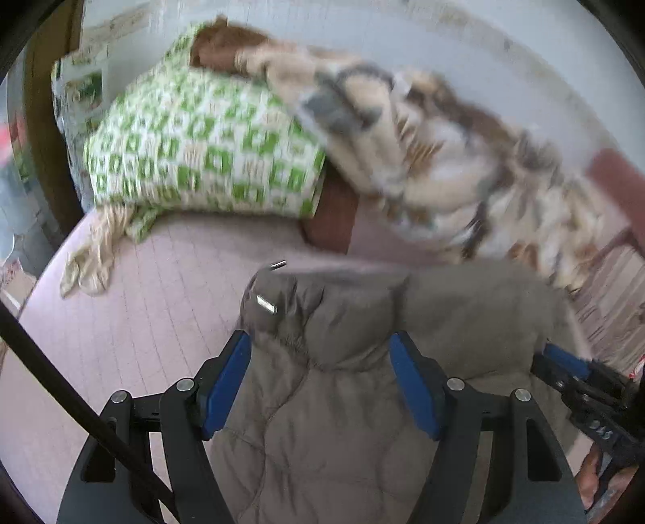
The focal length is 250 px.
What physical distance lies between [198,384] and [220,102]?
0.352m

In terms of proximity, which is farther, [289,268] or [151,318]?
[289,268]

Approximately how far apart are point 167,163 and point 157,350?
0.859 feet

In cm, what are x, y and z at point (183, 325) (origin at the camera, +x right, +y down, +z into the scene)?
(-18.6, 7.6, 29.2)

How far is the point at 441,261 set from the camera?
44.1 cm

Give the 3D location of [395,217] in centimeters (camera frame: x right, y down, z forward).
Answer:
(11.6, -8.1, 37.0)

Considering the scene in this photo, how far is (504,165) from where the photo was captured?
14.50 inches

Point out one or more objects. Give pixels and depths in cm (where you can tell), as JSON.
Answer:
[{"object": "green-and-white checked pillow", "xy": [202, 161], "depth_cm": 28.3}, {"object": "pale garment", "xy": [93, 258]}, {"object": "pink quilted bed cover", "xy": [161, 306], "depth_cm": 30.1}]

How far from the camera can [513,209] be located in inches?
15.06

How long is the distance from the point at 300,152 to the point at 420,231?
0.224 metres

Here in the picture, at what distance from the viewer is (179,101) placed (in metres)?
0.268

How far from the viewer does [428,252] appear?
43.1cm

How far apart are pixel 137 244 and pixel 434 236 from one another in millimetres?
520

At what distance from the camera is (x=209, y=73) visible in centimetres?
29.3

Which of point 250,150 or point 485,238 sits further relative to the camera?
point 485,238

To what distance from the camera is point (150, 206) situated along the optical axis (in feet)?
1.164

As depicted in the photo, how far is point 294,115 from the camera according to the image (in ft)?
0.927

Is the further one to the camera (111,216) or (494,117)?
(494,117)
